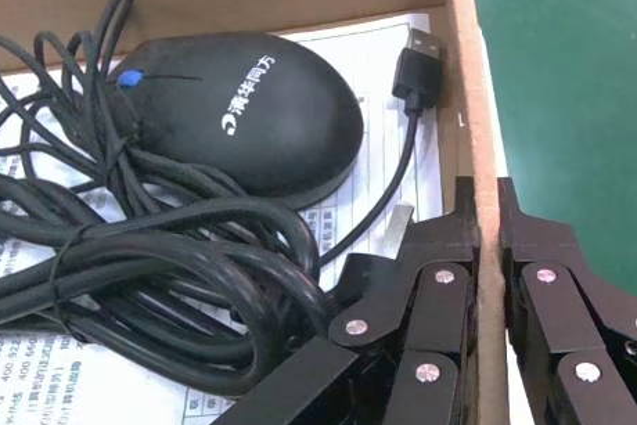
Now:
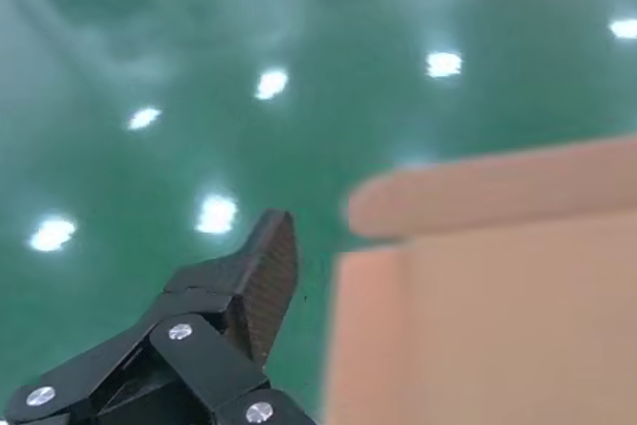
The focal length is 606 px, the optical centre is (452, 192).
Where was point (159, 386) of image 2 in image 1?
on the gripper
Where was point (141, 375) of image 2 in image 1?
on the gripper
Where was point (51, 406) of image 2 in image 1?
on the gripper
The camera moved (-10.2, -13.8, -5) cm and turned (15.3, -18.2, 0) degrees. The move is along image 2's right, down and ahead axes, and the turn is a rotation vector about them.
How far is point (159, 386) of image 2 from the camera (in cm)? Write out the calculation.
Match in image 1: it moves with the camera, so can't triangulate
Depth by eye ~ 9.5 cm
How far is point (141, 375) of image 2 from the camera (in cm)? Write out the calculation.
Match in image 1: it moves with the camera, so can't triangulate
Depth by eye ~ 9.8 cm
